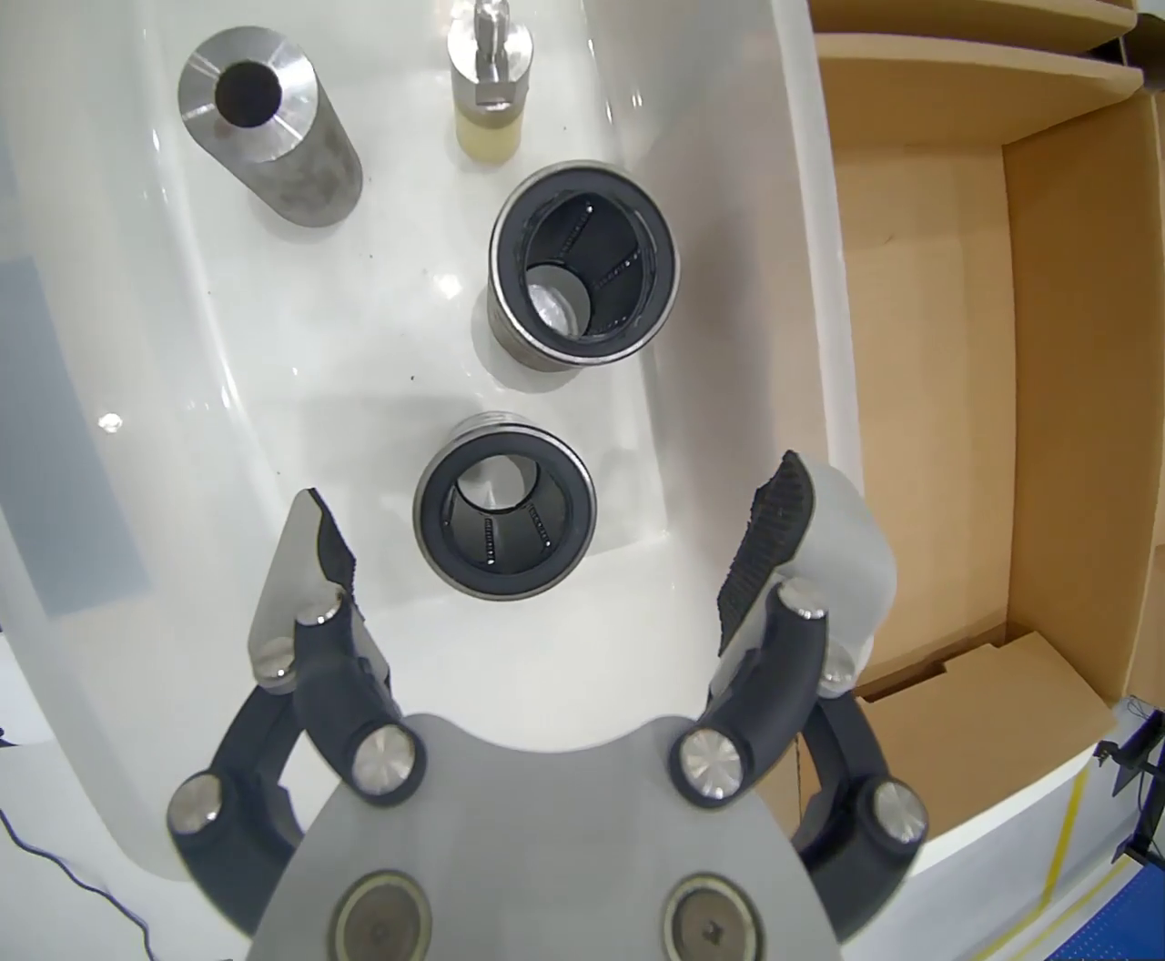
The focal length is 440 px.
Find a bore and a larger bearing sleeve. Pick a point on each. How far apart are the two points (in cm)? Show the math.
Bore: at (248, 94), depth ≈ 11.3 cm
Larger bearing sleeve: at (582, 264), depth ≈ 16.3 cm
Offset across the image ≈ 9.9 cm
Depth offset = 16.3 - 11.3 = 5.0 cm
Distance = sqrt(offset across the image^2 + depth offset^2) = sqrt(9.9^2 + 5.0^2) = 11.1 cm
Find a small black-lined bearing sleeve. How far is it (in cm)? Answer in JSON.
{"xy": [506, 505], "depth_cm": 19.5}
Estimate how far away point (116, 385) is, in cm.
15.8
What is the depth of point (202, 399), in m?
0.165
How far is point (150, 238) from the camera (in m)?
0.152
